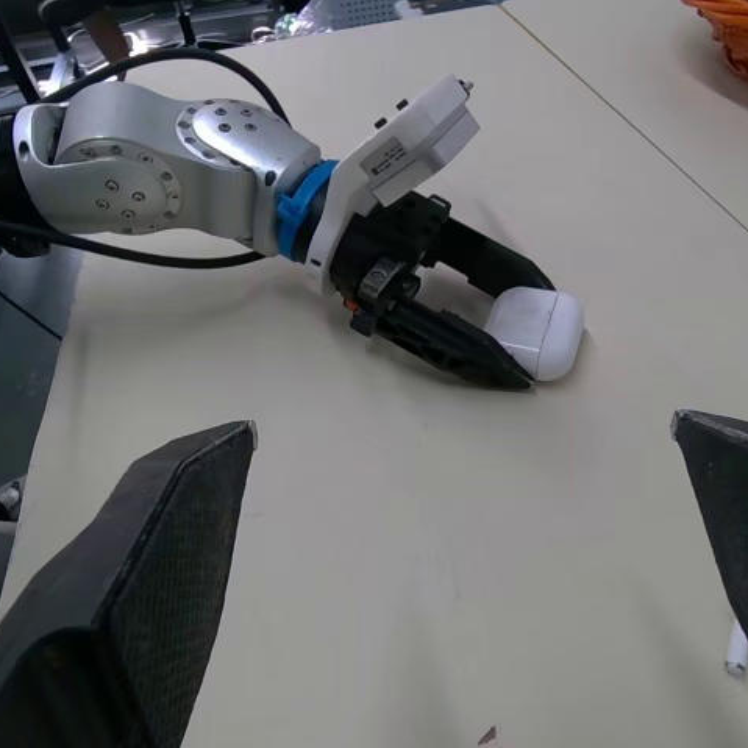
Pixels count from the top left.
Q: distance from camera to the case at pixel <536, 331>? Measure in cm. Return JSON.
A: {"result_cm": 29.6}
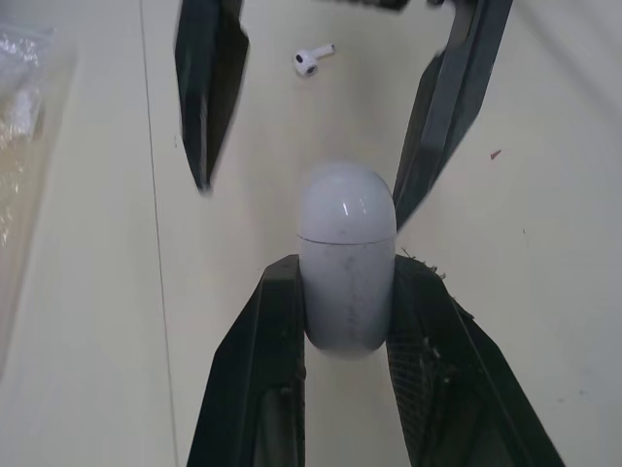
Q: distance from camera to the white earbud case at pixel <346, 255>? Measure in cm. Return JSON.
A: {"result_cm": 7.4}
